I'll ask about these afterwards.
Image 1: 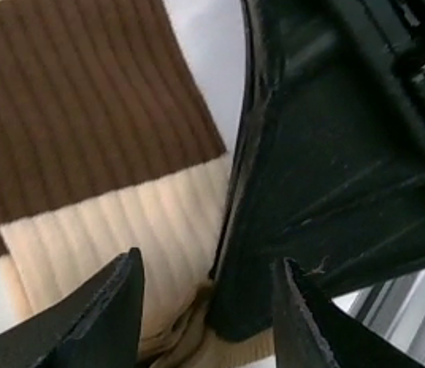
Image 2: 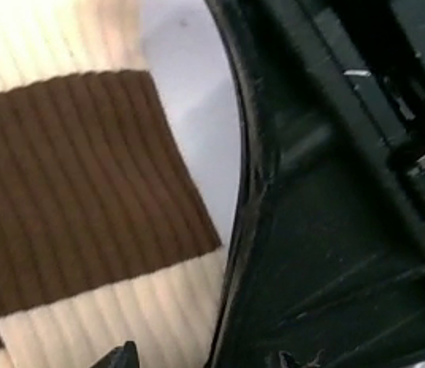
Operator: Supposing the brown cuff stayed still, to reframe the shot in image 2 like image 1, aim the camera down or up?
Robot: Down.
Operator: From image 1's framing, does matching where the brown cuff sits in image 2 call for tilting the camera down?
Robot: No.
